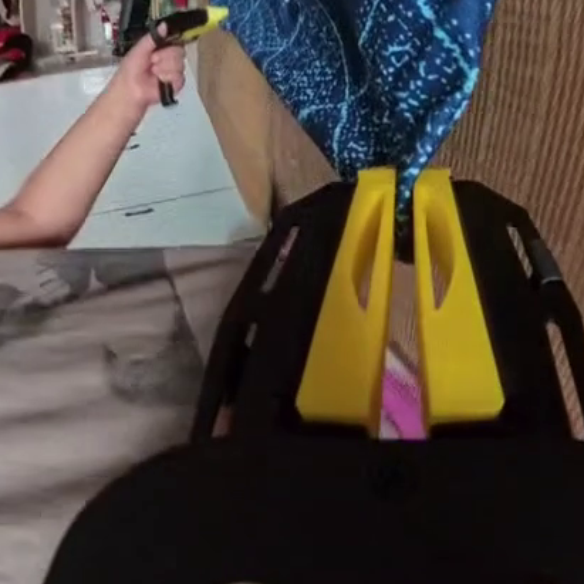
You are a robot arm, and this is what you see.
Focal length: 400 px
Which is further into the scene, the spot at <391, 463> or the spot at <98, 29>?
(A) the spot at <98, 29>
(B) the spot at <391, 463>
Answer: A
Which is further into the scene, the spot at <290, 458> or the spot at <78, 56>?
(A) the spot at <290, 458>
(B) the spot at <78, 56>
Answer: B
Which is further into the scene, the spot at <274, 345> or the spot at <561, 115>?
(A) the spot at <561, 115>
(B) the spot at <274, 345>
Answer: A
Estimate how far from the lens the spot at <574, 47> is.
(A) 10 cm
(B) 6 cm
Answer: A
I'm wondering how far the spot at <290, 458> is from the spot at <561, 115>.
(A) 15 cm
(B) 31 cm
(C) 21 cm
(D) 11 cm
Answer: A
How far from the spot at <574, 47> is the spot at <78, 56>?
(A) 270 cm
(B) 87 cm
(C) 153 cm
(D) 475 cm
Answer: A
